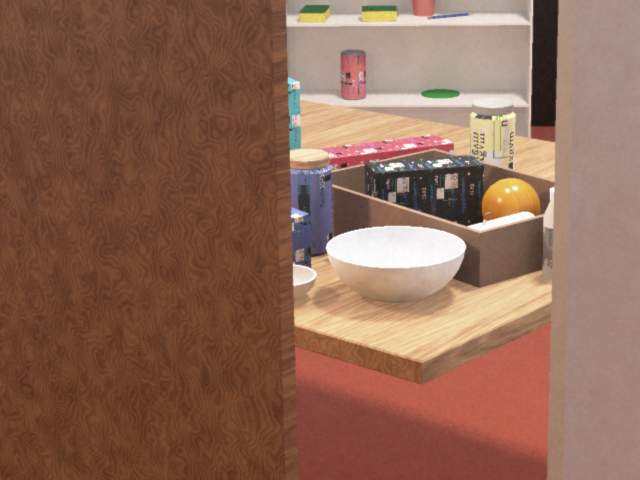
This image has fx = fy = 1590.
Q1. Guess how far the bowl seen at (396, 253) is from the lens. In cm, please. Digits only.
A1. 212

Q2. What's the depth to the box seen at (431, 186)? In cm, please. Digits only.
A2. 229

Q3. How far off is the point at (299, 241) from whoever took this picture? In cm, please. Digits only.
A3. 213

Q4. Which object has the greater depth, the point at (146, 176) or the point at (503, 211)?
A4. point at (503, 211)

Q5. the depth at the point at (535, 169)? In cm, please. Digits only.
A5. 265

